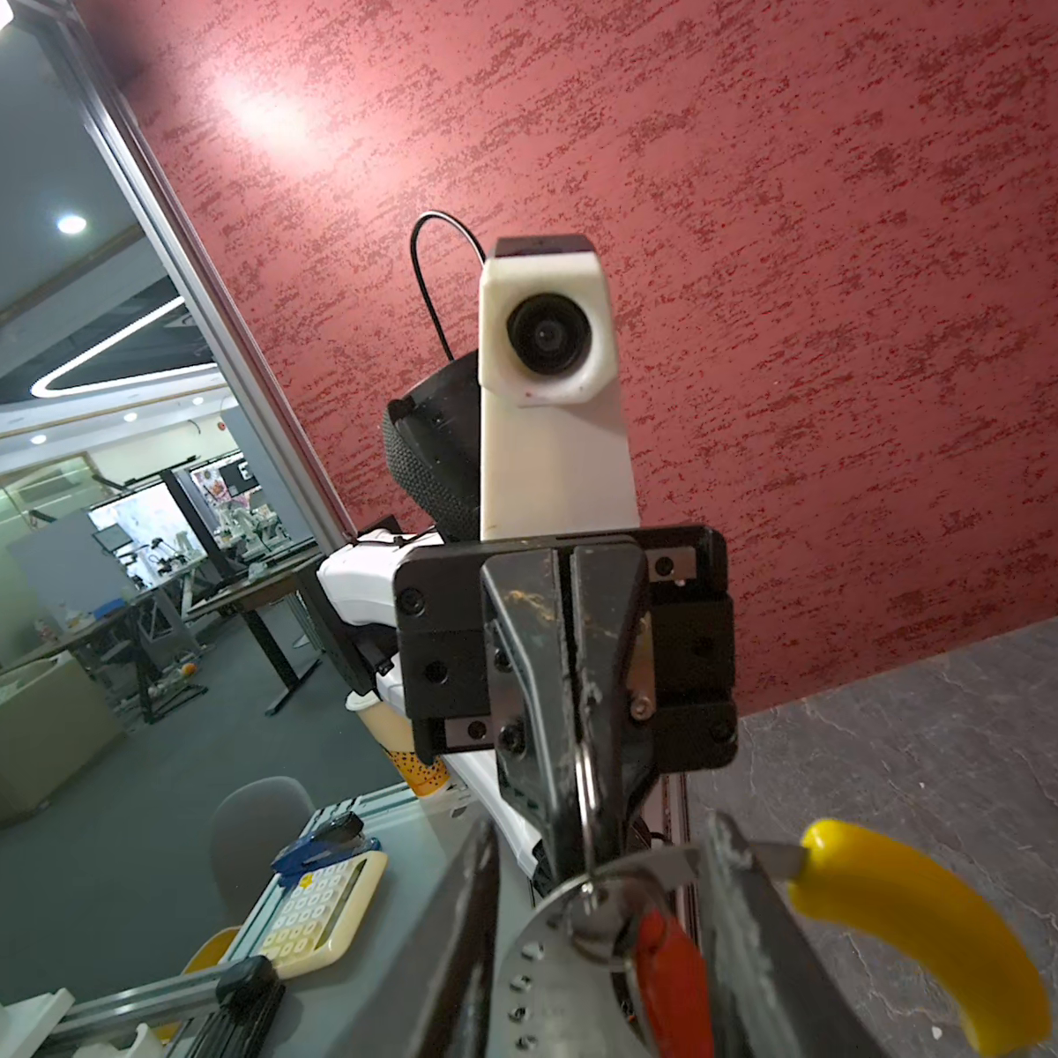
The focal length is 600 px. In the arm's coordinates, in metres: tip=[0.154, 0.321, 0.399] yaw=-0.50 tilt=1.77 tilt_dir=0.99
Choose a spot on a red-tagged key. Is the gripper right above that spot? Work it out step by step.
Red-tagged key: at (661, 971)
Spot straight below the gripper: (593, 872)
Gap right in the image ≈ 0.004 m
Gap up in the image ≈ -0.003 m
Image right, in the arm's axes = (cos(yaw), sin(yaw)) = (cos(-0.50), sin(-0.50)) = (0.878, -0.479)
Image up, in the arm's axes = (-sin(yaw), cos(yaw)) = (0.479, 0.878)
Move = gap right · image right + gap up · image up = 0.004 · (0.878, -0.479) + (-0.003) · (0.479, 0.878) = (0.002, -0.005) m
New position = tip + move = (0.154, 0.321) + (0.002, -0.005) = (0.156, 0.316) m
Distance to move = √(0.002² + (-0.005)²) = 0.005 m
Lined up (within 0.02 m)? 0.005 < 0.02, so yes
